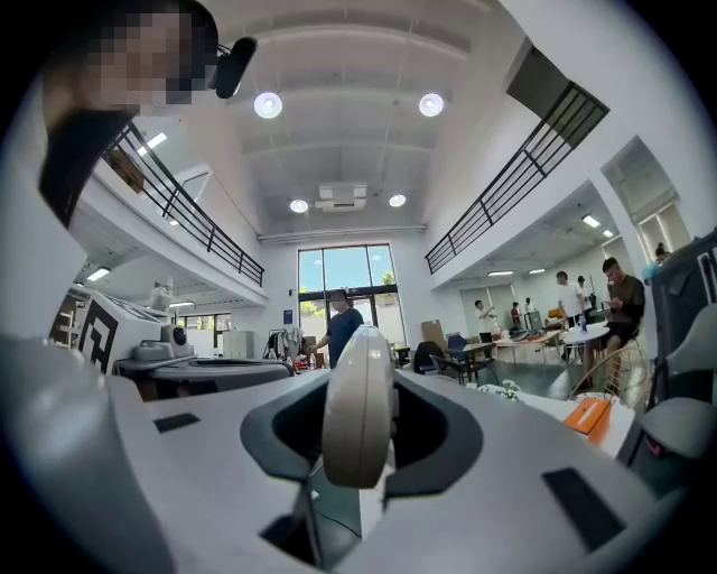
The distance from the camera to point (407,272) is 5.41 m.
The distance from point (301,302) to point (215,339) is 3.00 m.
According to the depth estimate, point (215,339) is 4.07 m from the camera.
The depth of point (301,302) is 4.94 m.
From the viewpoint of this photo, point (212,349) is 3.86 m away.
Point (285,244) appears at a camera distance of 5.19 m.
